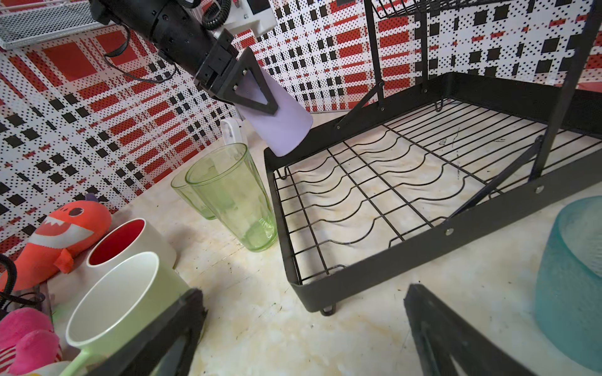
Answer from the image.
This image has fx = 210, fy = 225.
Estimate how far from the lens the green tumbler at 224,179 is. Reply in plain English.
The green tumbler at 224,179 sits 9.3 in from the camera.
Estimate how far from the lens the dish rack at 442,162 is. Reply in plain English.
The dish rack at 442,162 sits 12.9 in from the camera.
